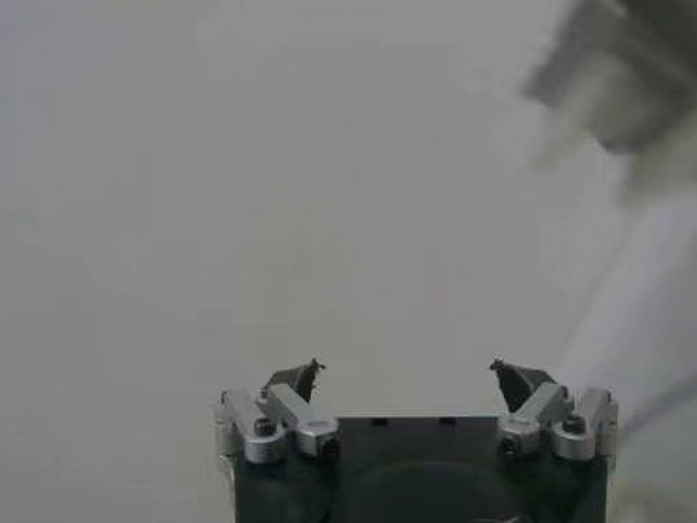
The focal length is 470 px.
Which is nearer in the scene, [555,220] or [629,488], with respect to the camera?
[629,488]

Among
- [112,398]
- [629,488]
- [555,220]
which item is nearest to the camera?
[629,488]

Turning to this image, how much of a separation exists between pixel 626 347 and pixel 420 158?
0.264m

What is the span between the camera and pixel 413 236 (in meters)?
0.483

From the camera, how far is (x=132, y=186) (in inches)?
19.23

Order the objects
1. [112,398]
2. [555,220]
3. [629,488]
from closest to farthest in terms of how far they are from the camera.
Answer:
[629,488] → [555,220] → [112,398]

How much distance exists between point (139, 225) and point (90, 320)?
0.113 meters

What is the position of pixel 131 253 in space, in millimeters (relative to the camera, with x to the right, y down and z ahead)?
(-222, -8, 494)

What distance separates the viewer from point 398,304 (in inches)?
19.36

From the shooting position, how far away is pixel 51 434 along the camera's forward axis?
0.516 m

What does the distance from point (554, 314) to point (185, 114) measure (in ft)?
1.419

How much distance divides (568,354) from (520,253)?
0.121 metres

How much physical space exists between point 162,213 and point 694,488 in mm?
495

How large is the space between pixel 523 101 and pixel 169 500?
1.844 feet

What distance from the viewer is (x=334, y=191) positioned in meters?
0.483

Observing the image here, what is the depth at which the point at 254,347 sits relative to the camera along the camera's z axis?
502 millimetres

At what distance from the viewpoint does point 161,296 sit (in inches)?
19.60

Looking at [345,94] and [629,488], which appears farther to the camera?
[345,94]

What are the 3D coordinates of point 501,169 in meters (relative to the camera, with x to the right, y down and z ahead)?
(0.156, -0.093, 0.466)

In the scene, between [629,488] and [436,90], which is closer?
[629,488]

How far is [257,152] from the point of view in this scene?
48.1cm

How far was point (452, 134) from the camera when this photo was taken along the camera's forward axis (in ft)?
1.539

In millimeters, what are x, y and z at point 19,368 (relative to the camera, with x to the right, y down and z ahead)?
(-343, 112, 508)
